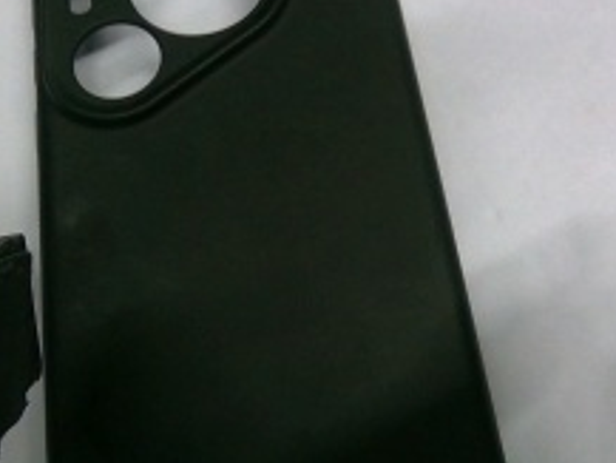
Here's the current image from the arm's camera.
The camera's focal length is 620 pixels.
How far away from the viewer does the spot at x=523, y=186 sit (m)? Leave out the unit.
0.131
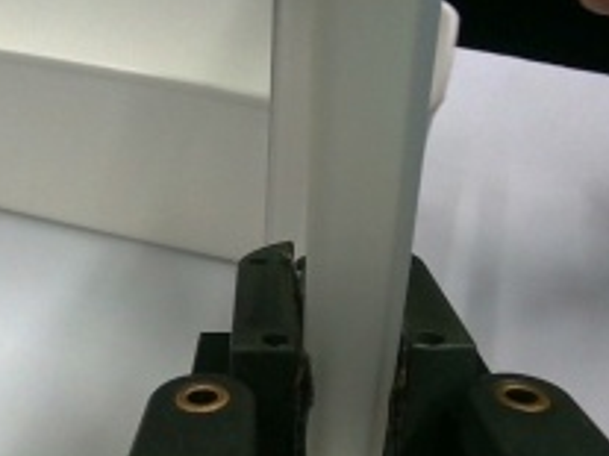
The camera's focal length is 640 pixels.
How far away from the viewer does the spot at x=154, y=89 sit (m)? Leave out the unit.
0.229
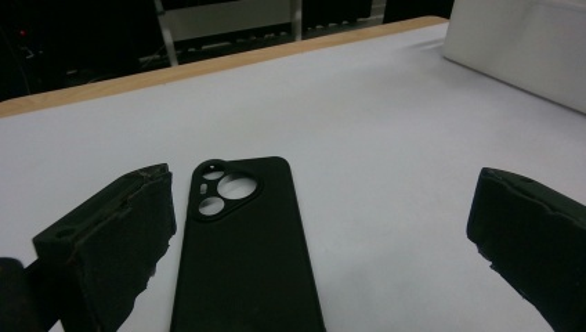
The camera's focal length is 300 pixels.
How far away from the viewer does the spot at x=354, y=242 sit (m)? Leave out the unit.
0.198
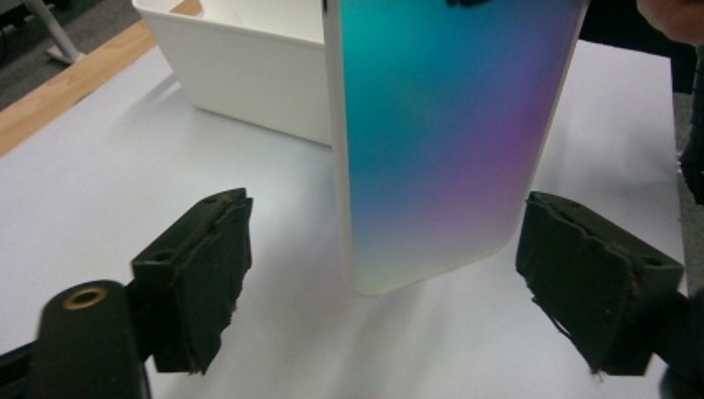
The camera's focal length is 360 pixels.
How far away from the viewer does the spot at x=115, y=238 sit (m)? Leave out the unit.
0.249
